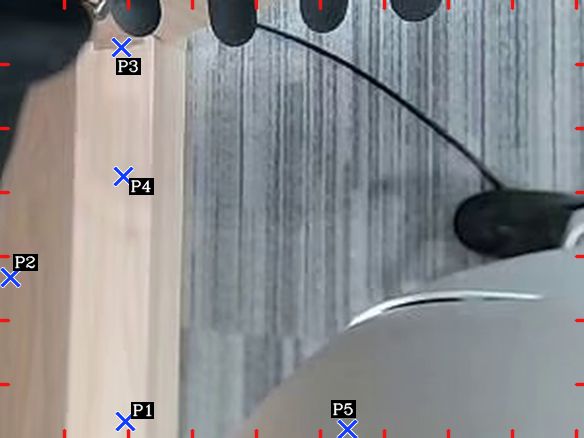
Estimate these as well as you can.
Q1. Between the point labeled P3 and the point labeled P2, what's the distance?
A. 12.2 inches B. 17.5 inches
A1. A

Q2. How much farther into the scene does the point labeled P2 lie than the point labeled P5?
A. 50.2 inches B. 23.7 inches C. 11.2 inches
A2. B

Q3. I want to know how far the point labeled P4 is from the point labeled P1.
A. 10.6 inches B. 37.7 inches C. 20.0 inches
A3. A

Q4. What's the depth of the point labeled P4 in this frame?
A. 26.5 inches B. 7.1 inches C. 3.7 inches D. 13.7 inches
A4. A

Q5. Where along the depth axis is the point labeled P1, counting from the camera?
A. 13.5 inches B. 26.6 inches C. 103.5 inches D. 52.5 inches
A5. B

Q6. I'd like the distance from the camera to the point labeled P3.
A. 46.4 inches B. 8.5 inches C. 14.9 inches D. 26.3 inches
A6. D

